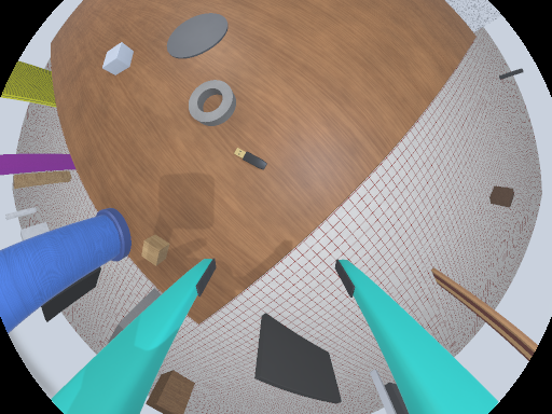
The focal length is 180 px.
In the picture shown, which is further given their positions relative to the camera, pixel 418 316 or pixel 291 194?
pixel 418 316

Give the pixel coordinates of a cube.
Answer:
[124,65]

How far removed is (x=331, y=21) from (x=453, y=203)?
1430 mm

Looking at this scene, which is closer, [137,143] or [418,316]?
[137,143]

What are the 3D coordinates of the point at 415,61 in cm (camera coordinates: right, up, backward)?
(23.5, 24.4, -17.7)

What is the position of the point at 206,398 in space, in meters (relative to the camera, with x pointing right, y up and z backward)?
(-0.895, -2.463, -1.326)

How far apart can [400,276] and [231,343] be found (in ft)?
4.253

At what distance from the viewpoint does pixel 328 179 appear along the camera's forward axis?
21.3 centimetres

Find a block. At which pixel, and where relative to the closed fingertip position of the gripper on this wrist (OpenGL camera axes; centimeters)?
[155, 249], offset (-15.7, -1.8, -8.5)

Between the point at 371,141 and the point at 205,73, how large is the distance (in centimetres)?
23.7

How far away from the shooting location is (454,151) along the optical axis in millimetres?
841

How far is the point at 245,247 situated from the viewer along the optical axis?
0.746 feet

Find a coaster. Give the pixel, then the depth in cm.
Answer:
[197, 36], 17.4 cm

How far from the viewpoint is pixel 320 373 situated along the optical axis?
2.648ft

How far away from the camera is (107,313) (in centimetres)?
111.6

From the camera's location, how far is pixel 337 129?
0.203 metres

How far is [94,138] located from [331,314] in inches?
53.42

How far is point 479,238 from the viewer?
3.106ft

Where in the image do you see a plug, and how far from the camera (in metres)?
(251, 159), 0.200 metres

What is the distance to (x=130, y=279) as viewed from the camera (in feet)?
3.343
